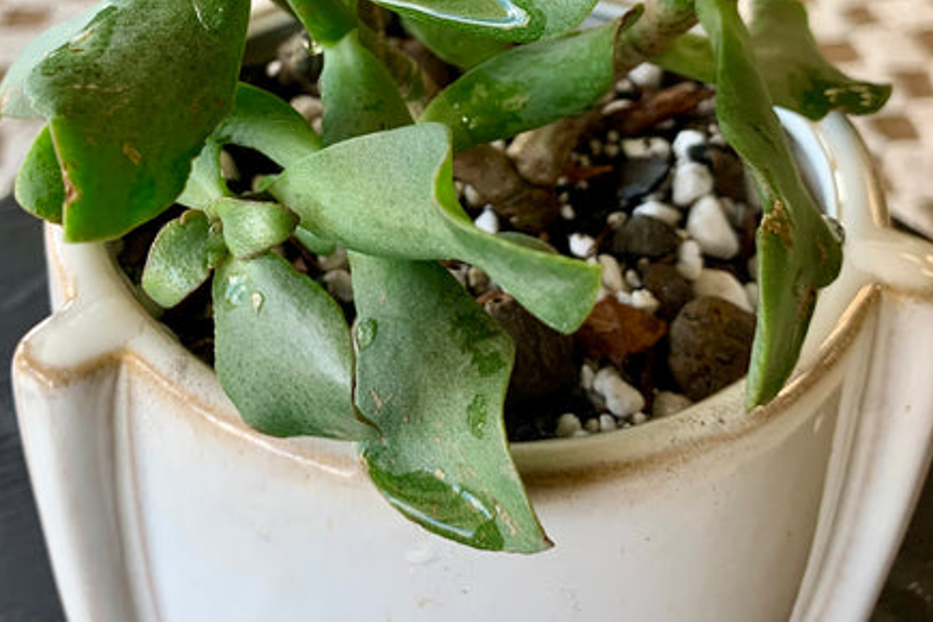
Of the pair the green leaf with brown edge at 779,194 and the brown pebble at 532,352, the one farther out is the brown pebble.
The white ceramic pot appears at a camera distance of 29 cm.
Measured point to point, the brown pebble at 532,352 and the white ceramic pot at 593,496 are 5 cm apart.
